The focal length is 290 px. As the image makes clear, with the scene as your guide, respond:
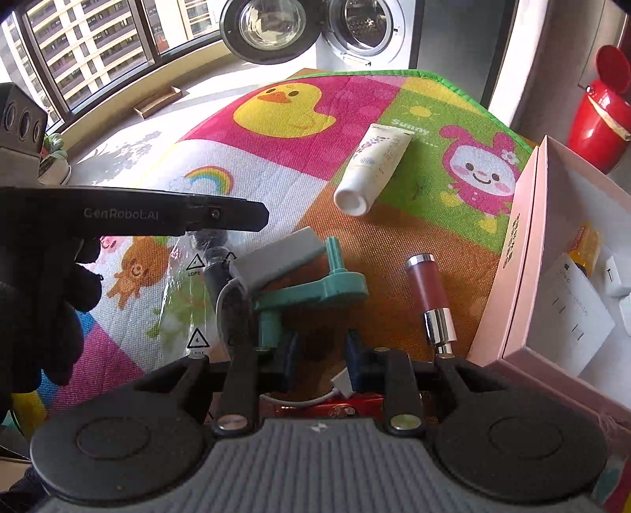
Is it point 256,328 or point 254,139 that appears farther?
point 254,139

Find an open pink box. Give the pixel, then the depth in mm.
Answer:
(524, 252), 141 mm

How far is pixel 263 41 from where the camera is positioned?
1.134 metres

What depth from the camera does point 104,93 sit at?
121.3 centimetres

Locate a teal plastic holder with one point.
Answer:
(315, 292)

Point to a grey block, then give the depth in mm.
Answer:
(275,257), 179 mm

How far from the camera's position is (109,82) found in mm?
1273

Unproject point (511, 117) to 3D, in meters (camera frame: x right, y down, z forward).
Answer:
(0.715, -0.553, 0.814)

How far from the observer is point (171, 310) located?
0.610 feet

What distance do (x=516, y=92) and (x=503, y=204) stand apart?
0.921 m

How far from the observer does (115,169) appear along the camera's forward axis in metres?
1.137

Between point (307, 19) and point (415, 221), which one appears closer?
point (415, 221)

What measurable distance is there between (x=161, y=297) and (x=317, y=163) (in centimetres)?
17.1

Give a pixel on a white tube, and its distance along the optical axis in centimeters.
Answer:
(373, 169), 21.1 centimeters

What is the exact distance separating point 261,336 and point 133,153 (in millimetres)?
1478

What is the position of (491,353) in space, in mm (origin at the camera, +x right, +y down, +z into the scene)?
(86, 43, 123)

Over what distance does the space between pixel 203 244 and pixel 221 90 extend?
163.5 cm

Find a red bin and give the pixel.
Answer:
(599,122)

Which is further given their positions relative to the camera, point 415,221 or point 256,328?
point 415,221

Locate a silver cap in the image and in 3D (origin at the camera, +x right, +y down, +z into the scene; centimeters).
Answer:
(439, 325), at (7.0, 3.5, 15.9)

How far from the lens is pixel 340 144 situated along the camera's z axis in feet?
0.865

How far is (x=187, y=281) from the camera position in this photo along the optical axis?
19.5 centimetres

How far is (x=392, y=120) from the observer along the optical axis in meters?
0.283
